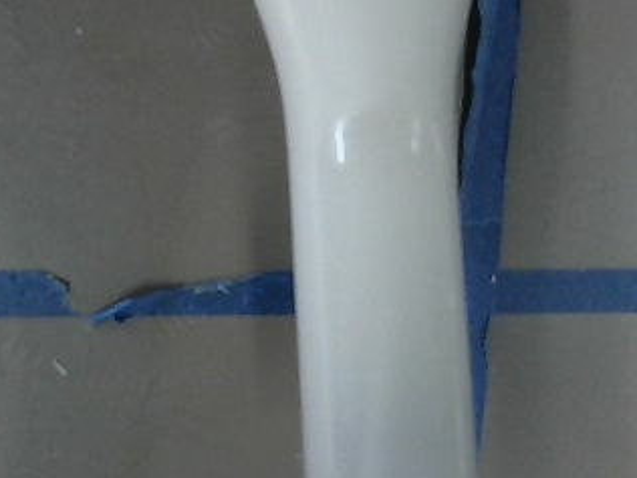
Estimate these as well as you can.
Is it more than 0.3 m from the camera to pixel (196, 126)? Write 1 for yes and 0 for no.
0
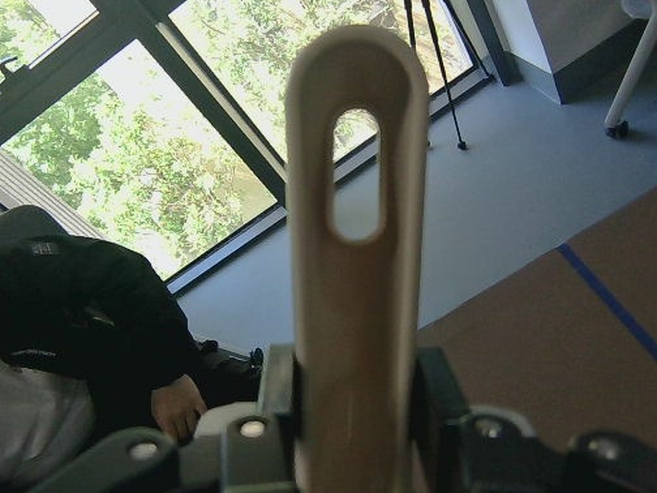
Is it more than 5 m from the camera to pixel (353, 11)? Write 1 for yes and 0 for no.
0
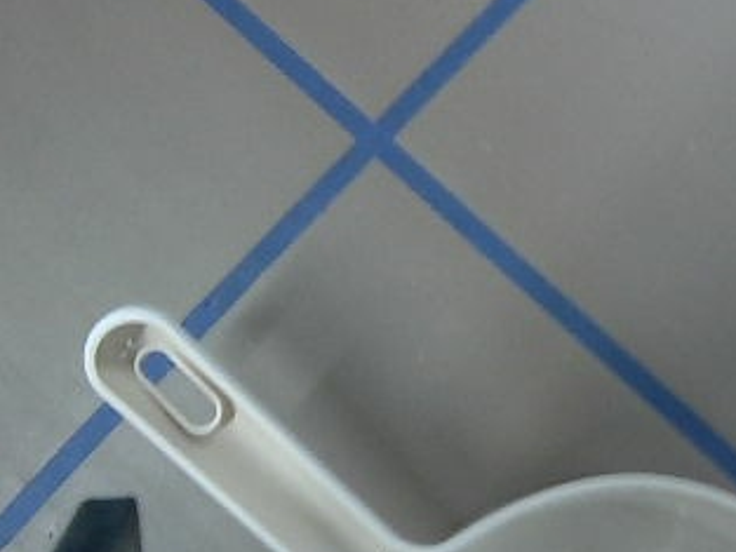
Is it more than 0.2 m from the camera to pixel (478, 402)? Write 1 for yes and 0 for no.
1
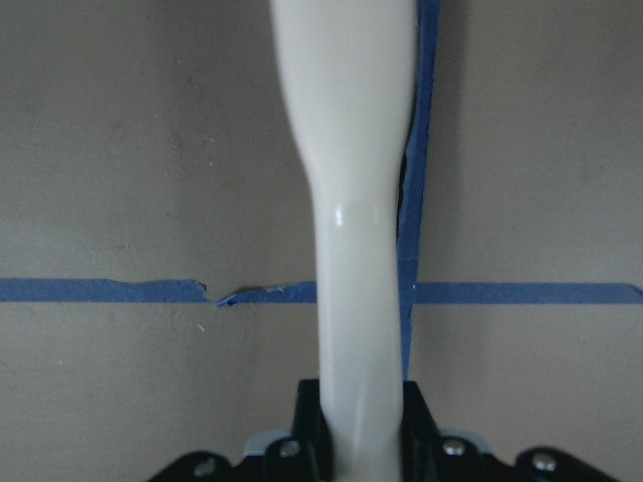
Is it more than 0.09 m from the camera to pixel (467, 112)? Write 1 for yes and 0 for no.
1
